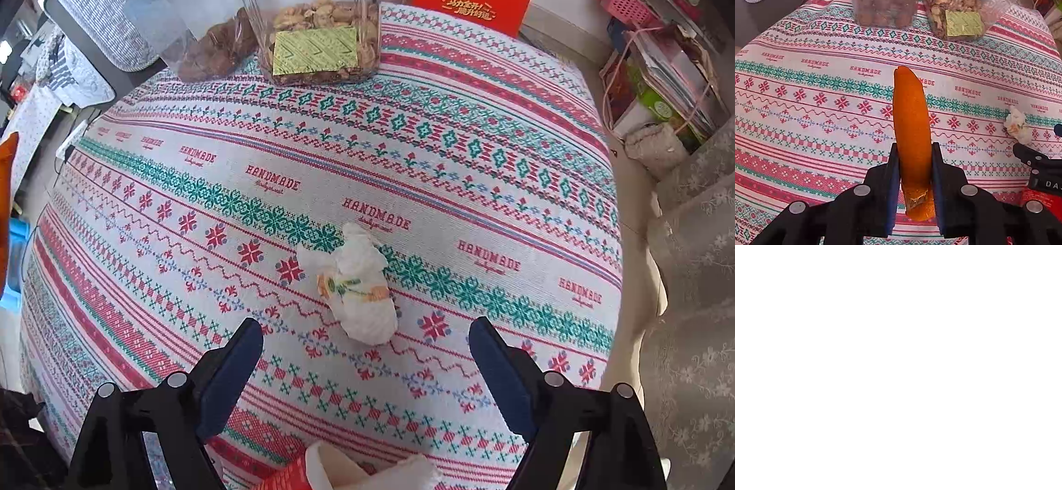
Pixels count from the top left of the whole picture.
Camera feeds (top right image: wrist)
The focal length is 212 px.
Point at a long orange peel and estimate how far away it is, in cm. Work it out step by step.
Pixel: (911, 118)
Edge pixels: (896, 144), (931, 142)
Size in pixels = √((931 − 896)² + (144 − 142)²) = 35 px
True size ≈ 1.8 cm
Depth = focal length × true size / size in pixels = 212 × 1.8 / 35 = 10.9 cm
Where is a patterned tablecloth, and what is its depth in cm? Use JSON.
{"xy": [817, 112], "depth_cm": 23.4}
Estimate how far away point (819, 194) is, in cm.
20.1
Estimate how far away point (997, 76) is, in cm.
31.0
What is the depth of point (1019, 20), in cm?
38.3
